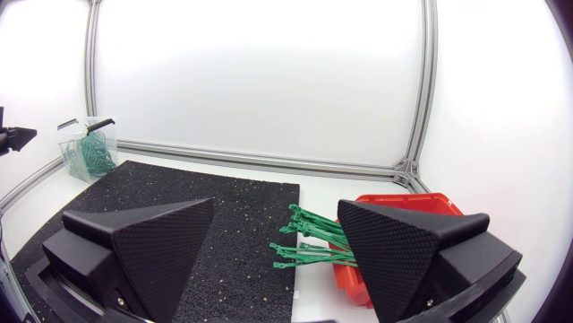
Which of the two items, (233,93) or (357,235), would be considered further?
(233,93)

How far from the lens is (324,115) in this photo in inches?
23.40

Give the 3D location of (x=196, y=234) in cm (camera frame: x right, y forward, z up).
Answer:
(-4.0, 8.9, -4.1)

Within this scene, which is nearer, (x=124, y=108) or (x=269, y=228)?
(x=269, y=228)

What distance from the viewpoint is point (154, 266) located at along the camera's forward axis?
55 mm

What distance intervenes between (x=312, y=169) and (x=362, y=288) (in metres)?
0.44

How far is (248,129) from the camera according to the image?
2.092 feet

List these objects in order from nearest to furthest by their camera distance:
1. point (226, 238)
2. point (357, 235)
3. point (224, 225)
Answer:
point (357, 235)
point (226, 238)
point (224, 225)

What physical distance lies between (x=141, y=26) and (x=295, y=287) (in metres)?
0.91

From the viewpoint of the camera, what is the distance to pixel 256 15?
0.50 m

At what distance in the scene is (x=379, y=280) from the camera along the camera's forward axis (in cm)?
6.6

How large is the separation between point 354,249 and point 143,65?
82.3 centimetres

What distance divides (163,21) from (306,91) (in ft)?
1.85

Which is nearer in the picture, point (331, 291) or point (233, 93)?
point (331, 291)

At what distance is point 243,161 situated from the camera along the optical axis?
62.9cm

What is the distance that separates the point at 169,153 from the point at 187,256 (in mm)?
674

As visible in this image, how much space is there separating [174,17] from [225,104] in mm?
373

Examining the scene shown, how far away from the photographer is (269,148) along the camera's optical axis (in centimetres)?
65.3

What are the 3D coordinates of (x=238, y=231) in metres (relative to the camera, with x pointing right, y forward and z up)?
(-0.075, 0.361, -0.153)

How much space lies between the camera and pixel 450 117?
0.39 meters

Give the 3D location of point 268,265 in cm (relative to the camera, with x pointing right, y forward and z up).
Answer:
(-1.6, 29.4, -18.4)

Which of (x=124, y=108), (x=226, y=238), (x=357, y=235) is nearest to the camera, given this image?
(x=357, y=235)

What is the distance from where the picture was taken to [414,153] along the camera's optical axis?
55.3 cm
